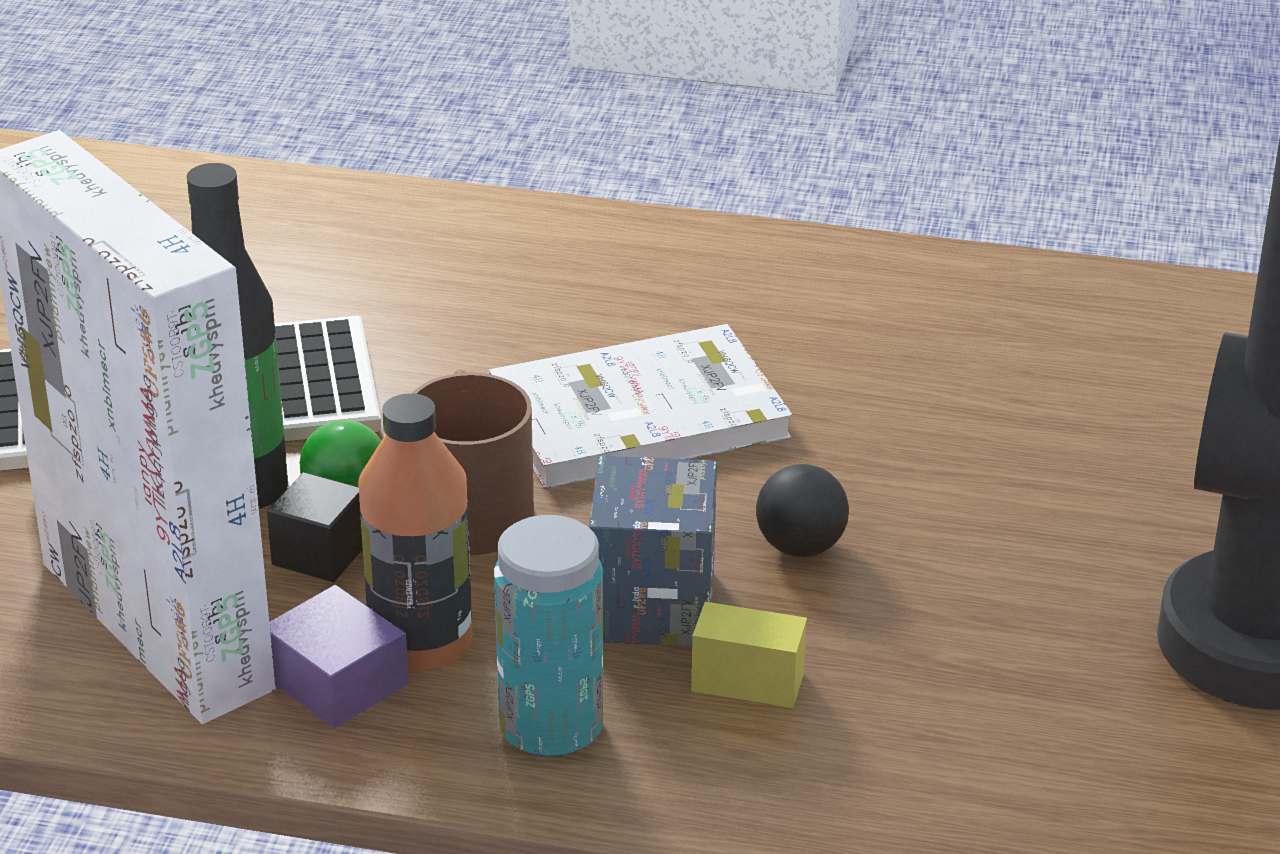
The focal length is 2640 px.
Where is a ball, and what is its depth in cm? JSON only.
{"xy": [802, 510], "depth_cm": 162.3}
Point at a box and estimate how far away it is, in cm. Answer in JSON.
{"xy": [136, 421], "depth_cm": 143.8}
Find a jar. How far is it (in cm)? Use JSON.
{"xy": [549, 635], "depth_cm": 144.7}
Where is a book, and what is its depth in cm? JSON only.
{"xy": [647, 403], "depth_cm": 176.7}
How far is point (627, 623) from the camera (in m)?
1.579
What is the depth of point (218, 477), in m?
1.445
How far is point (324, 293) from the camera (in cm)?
191.4
